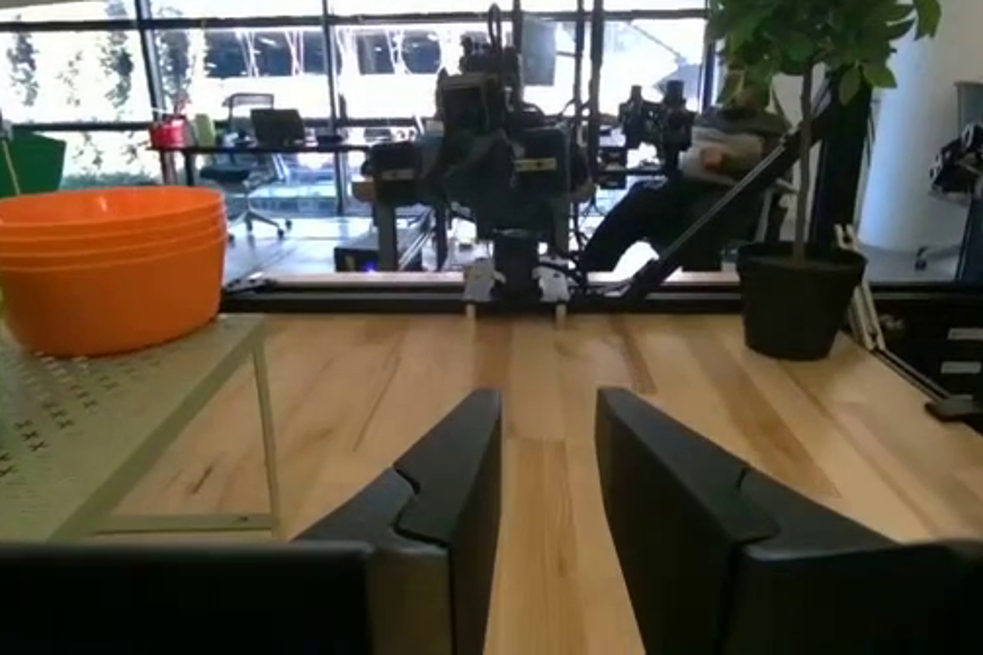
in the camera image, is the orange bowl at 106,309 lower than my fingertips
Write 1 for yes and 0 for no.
0

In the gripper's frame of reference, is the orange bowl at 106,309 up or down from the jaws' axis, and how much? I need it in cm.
Down by 4.3 cm

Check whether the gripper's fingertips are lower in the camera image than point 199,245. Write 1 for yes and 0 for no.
1

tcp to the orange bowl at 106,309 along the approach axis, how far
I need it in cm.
Approximately 17.2 cm

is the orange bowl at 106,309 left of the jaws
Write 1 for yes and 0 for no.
1

